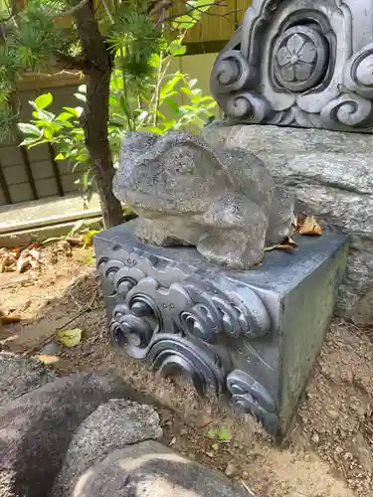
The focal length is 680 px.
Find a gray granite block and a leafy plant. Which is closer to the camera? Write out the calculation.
Gray granite block: at (224, 315), depth ≈ 116.2 cm
Leafy plant: at (122, 113), depth ≈ 191.4 cm
Comparison: 116.2 < 191.4
Closer to the camera: gray granite block
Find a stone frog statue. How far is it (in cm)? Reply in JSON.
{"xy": [203, 197], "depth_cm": 114.7}
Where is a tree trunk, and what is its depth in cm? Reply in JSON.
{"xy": [100, 143], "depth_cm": 157.7}
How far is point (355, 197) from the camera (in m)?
1.30
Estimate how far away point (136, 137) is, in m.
1.15
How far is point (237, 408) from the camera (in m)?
1.24
